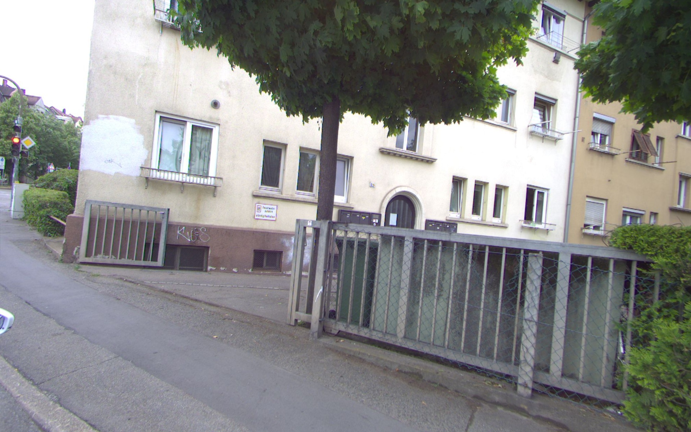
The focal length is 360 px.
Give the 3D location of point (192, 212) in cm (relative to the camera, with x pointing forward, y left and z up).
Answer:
(736, 322, 27)

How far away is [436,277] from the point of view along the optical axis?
11.2 ft

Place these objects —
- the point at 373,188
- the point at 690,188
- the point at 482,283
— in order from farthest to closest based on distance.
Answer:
the point at 690,188 > the point at 373,188 > the point at 482,283

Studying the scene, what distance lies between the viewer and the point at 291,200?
8229 mm

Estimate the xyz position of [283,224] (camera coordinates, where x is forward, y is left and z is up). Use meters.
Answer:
(8.20, 1.46, 0.02)

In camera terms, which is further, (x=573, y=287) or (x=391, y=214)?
(x=391, y=214)

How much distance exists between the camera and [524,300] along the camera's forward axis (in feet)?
9.99

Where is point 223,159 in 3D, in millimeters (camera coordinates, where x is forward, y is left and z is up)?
(7600, 2645, 1359)

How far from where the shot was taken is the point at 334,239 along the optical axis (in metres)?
3.84

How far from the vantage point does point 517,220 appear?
11.4 metres

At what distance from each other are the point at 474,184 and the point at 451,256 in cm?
779

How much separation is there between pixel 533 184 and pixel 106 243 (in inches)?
467

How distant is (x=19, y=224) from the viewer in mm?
9898

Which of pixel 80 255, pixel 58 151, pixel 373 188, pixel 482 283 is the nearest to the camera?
pixel 482 283

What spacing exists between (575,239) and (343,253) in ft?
38.8

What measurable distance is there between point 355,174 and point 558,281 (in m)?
6.41

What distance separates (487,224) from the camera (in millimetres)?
10815

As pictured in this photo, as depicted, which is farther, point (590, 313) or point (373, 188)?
point (373, 188)

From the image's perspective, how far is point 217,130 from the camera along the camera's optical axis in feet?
24.8

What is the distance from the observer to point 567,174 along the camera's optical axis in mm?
12364

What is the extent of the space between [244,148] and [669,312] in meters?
7.28

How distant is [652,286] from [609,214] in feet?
41.6
